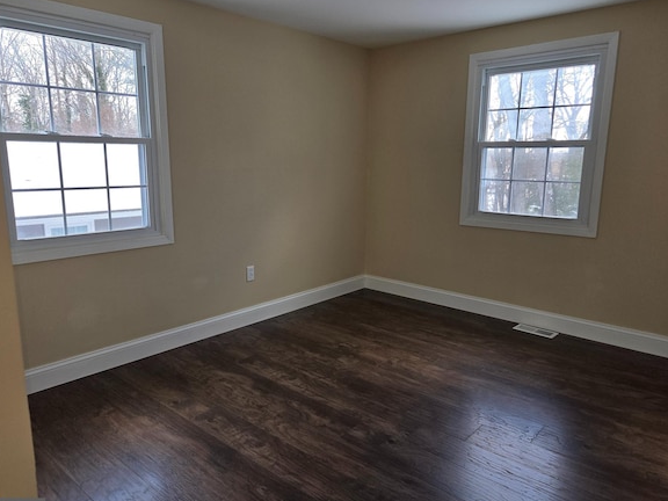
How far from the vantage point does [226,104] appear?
345 cm

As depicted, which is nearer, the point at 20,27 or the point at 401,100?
the point at 20,27

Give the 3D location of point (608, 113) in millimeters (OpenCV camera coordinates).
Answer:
(1964, -985, 3357)

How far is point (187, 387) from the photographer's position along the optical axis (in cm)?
281

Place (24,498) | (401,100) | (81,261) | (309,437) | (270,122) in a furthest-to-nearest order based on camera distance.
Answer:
(401,100) > (270,122) > (81,261) > (309,437) > (24,498)

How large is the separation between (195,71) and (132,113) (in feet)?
1.78

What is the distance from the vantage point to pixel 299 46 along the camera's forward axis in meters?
3.94

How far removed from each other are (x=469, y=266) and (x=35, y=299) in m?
3.38

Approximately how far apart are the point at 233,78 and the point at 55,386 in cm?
241

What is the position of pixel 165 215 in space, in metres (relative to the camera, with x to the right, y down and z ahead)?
(-1.17, -0.25, 3.20)

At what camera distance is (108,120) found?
288 cm

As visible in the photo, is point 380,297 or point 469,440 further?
point 380,297

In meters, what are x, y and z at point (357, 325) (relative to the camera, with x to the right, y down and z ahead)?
(0.20, 0.63, 3.93)

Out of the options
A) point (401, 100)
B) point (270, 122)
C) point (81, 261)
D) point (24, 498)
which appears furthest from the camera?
point (401, 100)

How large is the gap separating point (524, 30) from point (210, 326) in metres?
3.37

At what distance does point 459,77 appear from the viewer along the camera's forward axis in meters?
4.07

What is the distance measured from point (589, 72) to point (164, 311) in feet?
11.7

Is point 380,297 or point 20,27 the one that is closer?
point 20,27

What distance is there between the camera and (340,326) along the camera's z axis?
3898 millimetres

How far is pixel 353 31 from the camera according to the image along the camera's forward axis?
3.95 m

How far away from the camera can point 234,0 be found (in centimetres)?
312

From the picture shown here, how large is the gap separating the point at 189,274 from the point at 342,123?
2.11m

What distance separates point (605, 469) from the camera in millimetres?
2124
